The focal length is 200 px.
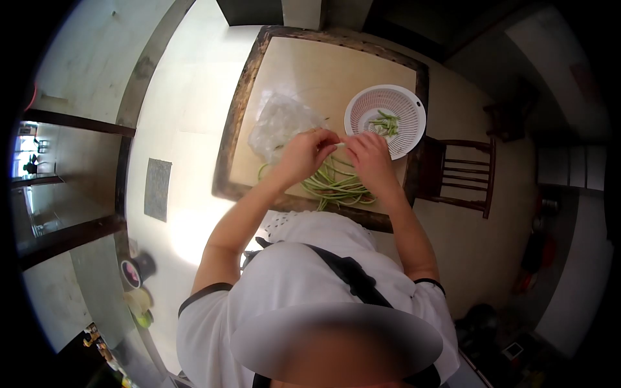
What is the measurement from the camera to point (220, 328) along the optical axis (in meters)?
0.150

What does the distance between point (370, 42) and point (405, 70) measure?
179mm

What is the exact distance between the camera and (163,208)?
1.272 m

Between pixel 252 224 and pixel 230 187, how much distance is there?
367 millimetres

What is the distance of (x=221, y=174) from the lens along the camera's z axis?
63.9 cm

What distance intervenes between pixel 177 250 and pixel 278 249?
1513 mm

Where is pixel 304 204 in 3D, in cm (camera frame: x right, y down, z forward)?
(-4.0, 3.4, 66.1)

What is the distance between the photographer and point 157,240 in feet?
4.205

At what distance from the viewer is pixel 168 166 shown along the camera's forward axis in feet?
4.080

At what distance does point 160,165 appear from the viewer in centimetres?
123.7

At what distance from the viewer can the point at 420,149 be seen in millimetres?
646

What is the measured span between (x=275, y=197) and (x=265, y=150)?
25.8cm

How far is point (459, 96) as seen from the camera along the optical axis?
1.402 meters

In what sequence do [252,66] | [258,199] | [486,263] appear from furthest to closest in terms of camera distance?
[486,263] → [252,66] → [258,199]

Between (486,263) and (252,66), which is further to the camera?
(486,263)

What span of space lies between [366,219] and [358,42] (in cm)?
70.2

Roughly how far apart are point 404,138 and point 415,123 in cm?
6.4

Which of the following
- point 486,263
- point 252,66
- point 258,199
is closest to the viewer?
point 258,199

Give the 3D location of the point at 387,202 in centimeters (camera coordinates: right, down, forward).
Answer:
(12.4, 1.3, 33.0)

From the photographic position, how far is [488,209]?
0.694 metres

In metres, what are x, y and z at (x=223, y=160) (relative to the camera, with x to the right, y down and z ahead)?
(-0.325, -0.118, 0.634)
